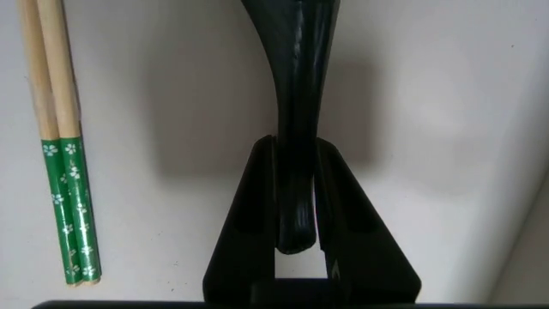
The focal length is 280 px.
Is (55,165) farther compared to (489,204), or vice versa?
(489,204)

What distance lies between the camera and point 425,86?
0.129 m

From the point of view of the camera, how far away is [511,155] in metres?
0.145

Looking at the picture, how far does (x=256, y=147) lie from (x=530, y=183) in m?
0.150

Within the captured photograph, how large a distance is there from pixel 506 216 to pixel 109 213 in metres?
0.210

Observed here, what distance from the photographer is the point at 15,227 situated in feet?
0.425

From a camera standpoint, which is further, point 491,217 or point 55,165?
point 491,217

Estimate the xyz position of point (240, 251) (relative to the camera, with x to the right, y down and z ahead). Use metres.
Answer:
(-0.008, 0.025, 0.072)

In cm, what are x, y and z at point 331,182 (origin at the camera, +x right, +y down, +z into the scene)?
(2.0, 1.0, 9.7)

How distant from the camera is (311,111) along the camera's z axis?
0.104m

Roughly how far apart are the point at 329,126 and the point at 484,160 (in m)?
0.087

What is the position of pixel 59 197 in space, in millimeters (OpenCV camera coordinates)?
(-93, 19, 121)

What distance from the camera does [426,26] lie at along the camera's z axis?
120 millimetres

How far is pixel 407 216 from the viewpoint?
15.2 centimetres

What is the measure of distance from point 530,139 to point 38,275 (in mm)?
256

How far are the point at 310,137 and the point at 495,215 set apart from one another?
0.413 ft

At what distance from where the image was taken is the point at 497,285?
0.526 feet

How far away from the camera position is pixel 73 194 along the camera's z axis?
0.122m

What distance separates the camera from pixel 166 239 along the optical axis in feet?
0.455
